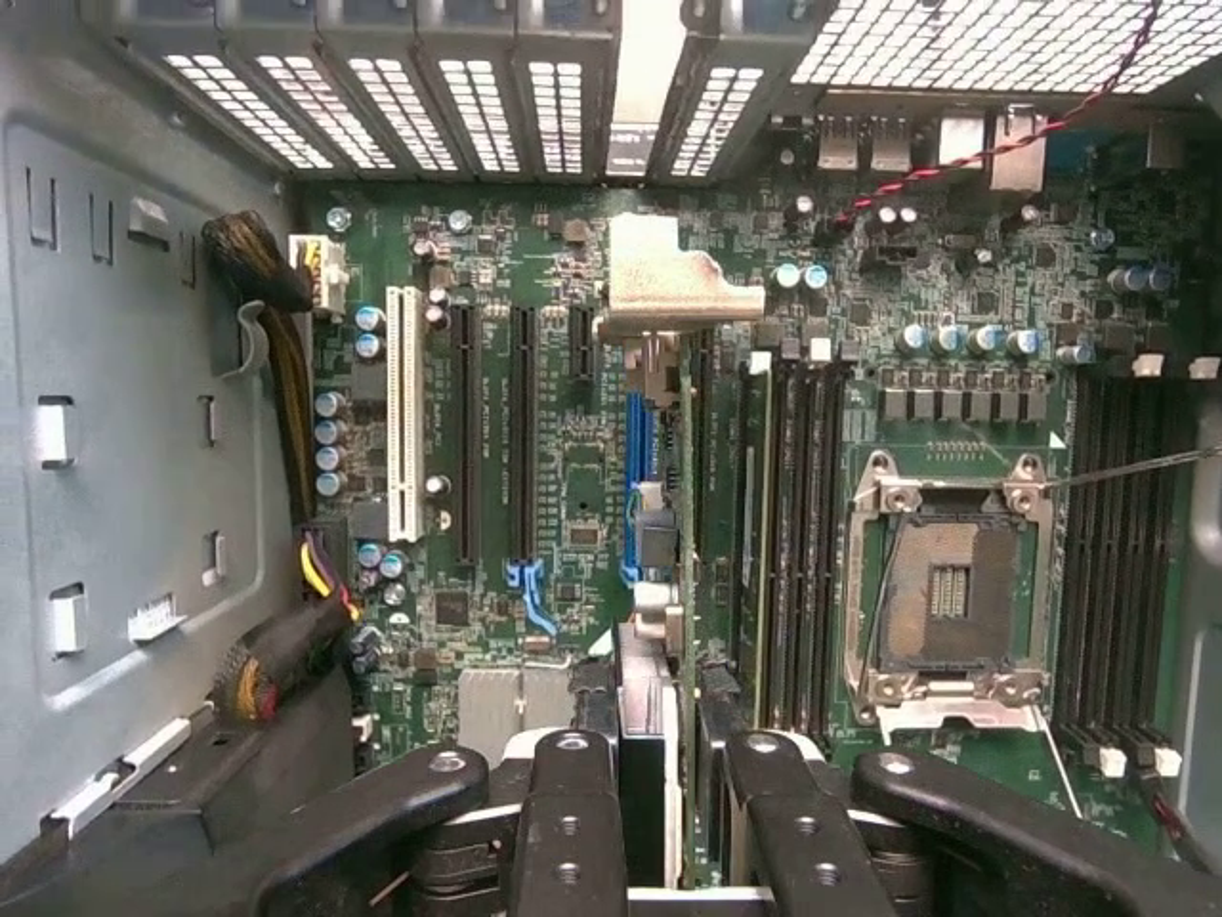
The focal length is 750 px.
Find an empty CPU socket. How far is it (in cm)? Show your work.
Pixel: (949, 575)
Edge pixels: (846, 588), (1046, 591)
Apparent size = sqrt((1046 - 846)^2 + (591 - 588)^2) = 200 px
Actual size ≈ 7.7 cm
Depth = focal length * actual size / apparent size = 750 * 7.7 / 200 = 28.9 cm
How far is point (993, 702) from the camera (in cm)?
27.4
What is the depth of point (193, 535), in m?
0.200
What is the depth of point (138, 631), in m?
0.175
